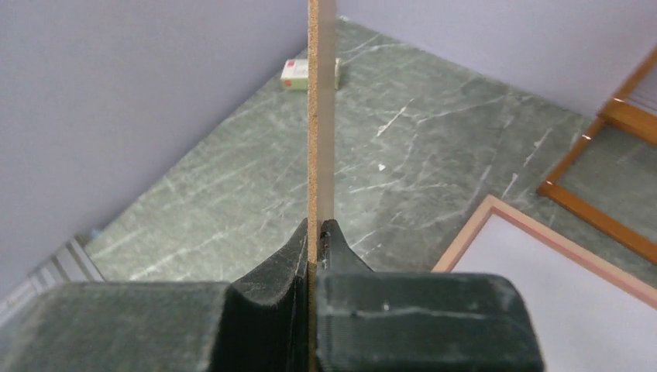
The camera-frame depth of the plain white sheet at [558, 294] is 17 inches.
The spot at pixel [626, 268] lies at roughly 17 inches from the camera.
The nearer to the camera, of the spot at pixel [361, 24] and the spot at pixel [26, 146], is the spot at pixel [26, 146].
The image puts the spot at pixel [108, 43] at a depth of 19 inches.
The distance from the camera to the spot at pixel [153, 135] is 24 inches.
